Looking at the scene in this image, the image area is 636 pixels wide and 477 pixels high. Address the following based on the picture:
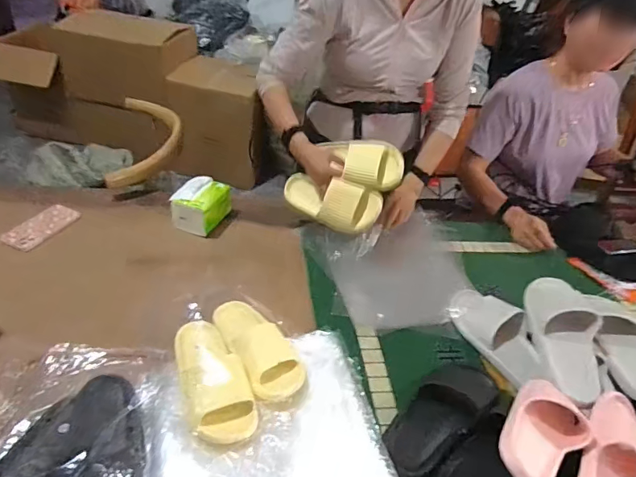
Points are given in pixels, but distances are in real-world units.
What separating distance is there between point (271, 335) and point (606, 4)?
1.187 meters

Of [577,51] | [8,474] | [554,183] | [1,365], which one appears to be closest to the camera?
[8,474]

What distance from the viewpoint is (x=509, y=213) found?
127.4cm

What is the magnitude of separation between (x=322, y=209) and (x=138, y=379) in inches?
20.66

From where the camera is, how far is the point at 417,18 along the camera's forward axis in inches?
39.73

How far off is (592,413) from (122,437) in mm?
746

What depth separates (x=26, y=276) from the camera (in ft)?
2.955

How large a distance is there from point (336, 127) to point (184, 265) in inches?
21.78

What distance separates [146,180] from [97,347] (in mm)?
575

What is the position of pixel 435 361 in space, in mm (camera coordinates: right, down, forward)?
(226, 236, 864)

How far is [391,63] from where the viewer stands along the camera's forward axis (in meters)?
1.043

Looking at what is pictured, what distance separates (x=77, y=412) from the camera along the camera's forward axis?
2.256 ft

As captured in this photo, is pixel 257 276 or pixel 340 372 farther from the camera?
pixel 257 276

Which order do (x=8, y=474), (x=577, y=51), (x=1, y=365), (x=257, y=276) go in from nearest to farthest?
1. (x=8, y=474)
2. (x=1, y=365)
3. (x=257, y=276)
4. (x=577, y=51)

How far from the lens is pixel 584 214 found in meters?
1.365

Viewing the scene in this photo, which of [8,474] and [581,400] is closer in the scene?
[8,474]

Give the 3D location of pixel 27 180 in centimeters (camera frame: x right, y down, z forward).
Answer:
(-81.6, -16.4, 126.3)

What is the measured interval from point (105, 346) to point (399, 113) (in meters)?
0.870

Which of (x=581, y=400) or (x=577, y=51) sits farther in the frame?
(x=577, y=51)

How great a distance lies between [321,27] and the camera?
0.991 m

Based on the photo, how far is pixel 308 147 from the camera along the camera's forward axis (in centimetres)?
104.6

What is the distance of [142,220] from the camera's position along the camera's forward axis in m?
1.120

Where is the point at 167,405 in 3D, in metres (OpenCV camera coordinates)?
(-0.243, 0.269, 0.722)
